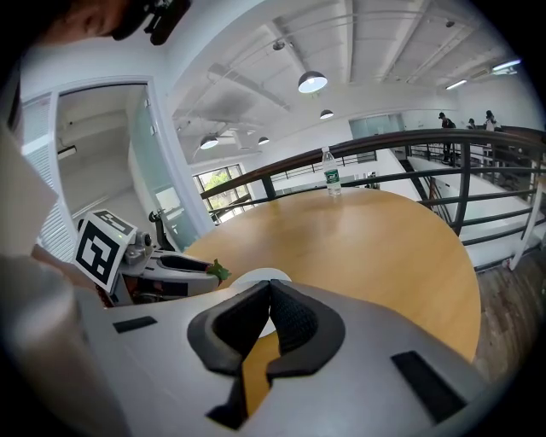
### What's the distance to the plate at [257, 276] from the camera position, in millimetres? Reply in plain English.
Along the camera's viewing axis, the plate at [257, 276] is 280 millimetres out.

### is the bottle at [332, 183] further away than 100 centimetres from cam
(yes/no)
no

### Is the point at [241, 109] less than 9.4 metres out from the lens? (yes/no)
yes

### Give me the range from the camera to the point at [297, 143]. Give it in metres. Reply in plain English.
In this image, the depth of the point at [297, 143] is roughly 5.811 metres.

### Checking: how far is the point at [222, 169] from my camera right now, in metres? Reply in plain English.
The camera is separated from the point at [222, 169] by 5.537 metres.

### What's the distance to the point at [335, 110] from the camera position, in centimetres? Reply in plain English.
The point at [335, 110] sits 437.5 centimetres from the camera.

